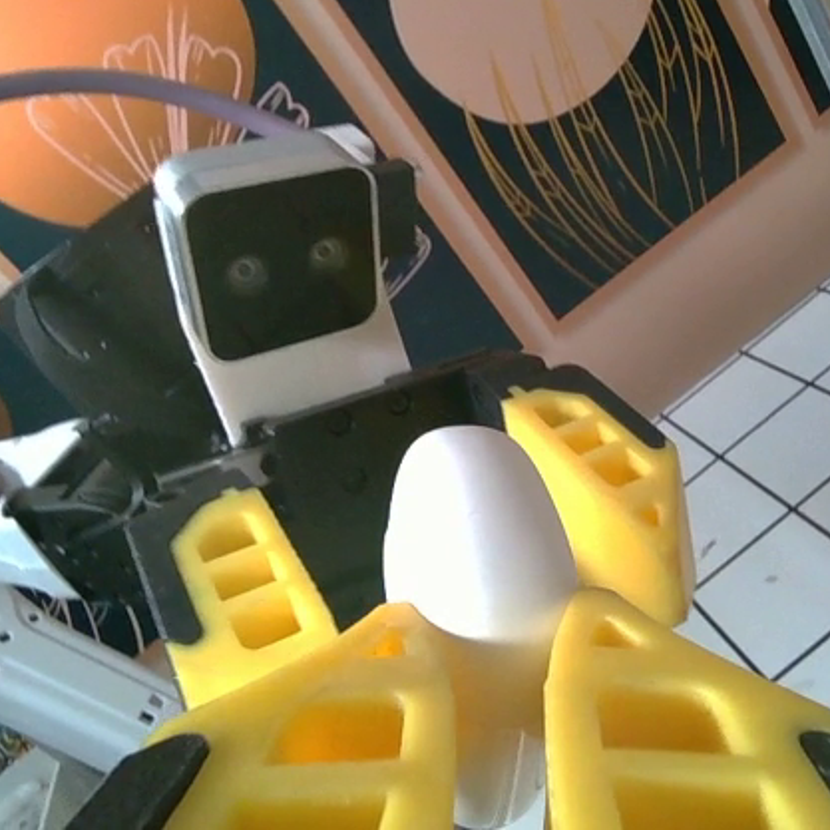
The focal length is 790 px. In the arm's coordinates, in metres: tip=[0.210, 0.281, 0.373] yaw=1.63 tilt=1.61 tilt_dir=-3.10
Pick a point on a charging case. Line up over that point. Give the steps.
Charging case: at (470, 534)
Where the gripper would land: (498, 650)
Error right in the image ≈ 0.006 m (as if seen from straight overhead; perspective puts the point's pixel left of the landing spot)
Error up in the image ≈ 0.003 m
Image right, in the arm's axes = (cos(yaw), sin(yaw)) = (cos(1.63), sin(1.63)) = (-0.059, 0.998)
Image up, in the arm's axes = (-sin(yaw), cos(yaw)) = (-0.998, -0.059)
Move = error right * image right + error up * image up = 0.006 * (-0.059, 0.998) + 0.003 * (-0.998, -0.059) = (-0.003, 0.006) m
New position = tip + move = (0.210, 0.281) + (-0.003, 0.006) = (0.207, 0.287) m
Length of the move = sqrt((-0.003)^2 + 0.006^2) = 0.007 m
Lined up before the move (within 0.02 m)? 0.007 < 0.02, so yes
